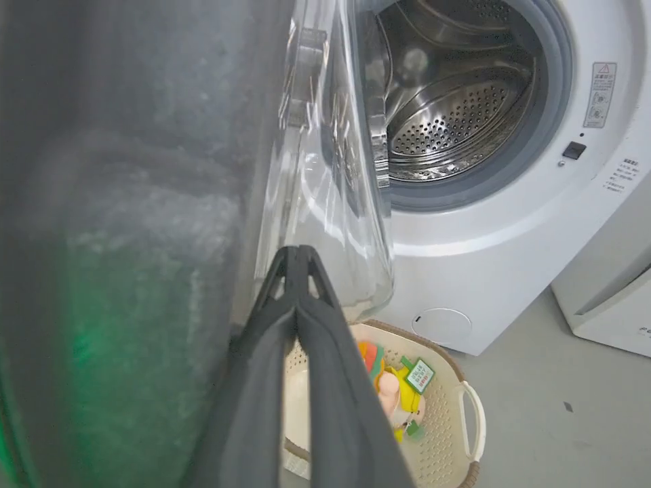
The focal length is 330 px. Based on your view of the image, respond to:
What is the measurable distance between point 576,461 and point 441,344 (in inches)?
12.50

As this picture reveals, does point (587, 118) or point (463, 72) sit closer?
point (587, 118)

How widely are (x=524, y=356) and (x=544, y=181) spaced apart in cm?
49.9

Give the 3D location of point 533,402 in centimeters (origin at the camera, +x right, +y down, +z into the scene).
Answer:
(43.8, 33.5, 72.0)

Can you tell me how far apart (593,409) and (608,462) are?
11.4 centimetres

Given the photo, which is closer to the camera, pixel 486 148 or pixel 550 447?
pixel 486 148

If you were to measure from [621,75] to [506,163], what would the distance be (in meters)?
0.16

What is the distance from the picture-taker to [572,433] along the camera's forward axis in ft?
2.24

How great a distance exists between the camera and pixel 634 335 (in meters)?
0.84

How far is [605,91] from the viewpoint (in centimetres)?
41.4

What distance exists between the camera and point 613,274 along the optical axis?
0.81 m

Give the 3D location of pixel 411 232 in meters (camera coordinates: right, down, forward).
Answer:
(0.148, -0.021, 0.589)

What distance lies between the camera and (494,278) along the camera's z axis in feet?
1.97

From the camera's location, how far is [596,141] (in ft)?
1.48

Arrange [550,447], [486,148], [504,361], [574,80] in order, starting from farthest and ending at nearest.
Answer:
[504,361] > [550,447] > [486,148] > [574,80]

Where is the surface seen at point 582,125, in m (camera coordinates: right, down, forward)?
(0.341, -0.157, 0.443)

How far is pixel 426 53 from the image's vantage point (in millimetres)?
739

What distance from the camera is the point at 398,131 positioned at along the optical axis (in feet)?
2.78

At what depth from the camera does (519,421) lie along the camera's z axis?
2.220 ft

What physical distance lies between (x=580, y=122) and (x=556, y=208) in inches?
4.95

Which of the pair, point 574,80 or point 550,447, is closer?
point 574,80

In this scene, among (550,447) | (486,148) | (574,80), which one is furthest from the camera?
(550,447)

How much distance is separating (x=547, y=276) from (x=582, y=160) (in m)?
0.20
